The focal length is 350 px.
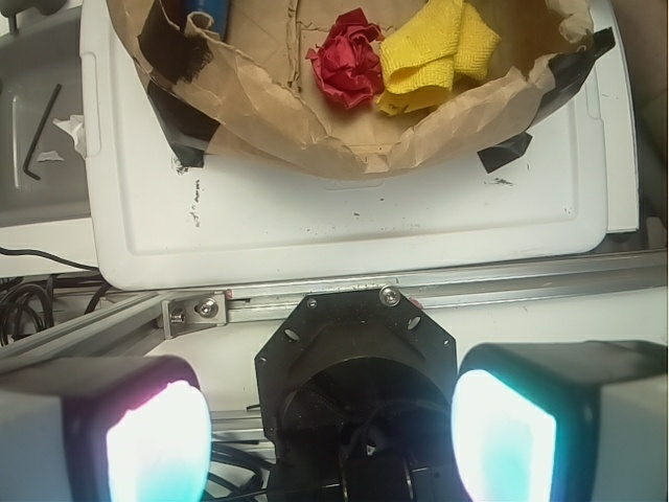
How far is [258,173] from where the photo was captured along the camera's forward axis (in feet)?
0.839

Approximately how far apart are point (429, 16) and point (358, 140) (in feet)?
0.290

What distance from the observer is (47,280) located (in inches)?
11.19

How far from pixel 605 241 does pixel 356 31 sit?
9.57 inches

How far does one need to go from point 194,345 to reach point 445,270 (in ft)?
0.661

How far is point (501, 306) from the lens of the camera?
10.10 inches

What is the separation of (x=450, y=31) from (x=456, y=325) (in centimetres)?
19.8

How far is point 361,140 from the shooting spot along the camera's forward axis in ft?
0.815

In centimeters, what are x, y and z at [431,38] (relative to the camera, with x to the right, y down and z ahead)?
(6.9, -13.2, 20.2)

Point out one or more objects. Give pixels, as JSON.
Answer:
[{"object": "counter", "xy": [193, 204]}]

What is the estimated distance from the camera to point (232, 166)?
10.07 inches

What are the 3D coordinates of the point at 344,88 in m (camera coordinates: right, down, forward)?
(0.018, -0.116, 0.235)

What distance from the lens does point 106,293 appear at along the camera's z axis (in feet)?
0.930

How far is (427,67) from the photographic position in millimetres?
205

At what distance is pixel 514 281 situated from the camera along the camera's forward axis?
0.255m
